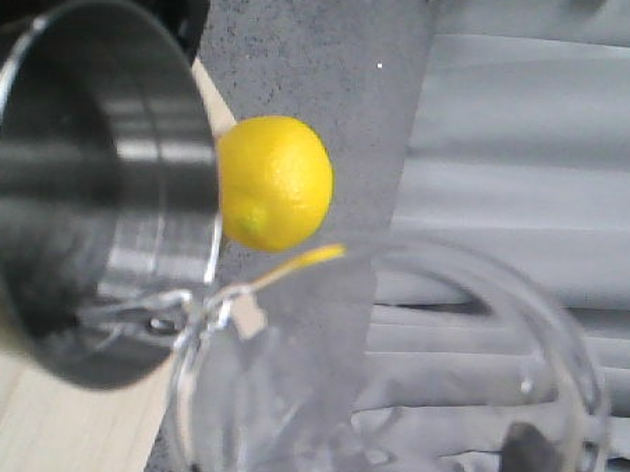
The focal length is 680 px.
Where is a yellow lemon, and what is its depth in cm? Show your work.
Pixel: (273, 183)
Opposite edges: (272, 116), (282, 251)
Apparent size = sqrt((282 - 272)^2 + (251 - 116)^2) = 135 px
True size ≈ 6.9 cm
Depth = focal length * true size / apparent size = 680 * 6.9 / 135 = 34.8 cm
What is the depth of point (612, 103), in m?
0.75
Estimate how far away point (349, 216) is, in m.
0.63
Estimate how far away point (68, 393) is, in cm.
28.7
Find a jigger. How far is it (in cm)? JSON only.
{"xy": [74, 180], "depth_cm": 9.1}
